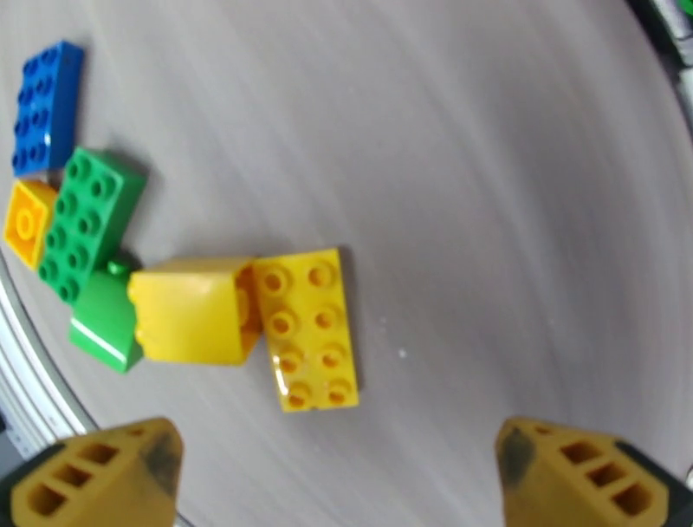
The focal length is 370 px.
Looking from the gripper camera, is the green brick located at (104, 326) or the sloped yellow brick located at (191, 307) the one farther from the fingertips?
The green brick
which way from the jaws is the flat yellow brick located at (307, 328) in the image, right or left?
Left
